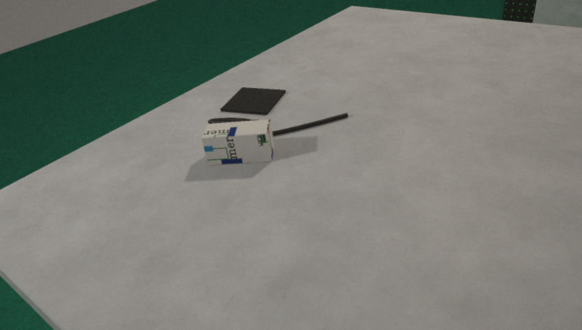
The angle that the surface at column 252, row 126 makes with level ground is 0 deg.
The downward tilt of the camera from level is 34 deg.
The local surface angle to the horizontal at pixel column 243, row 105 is 0 deg.
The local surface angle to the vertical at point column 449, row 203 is 90 deg.
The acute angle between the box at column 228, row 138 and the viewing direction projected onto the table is 83 deg.
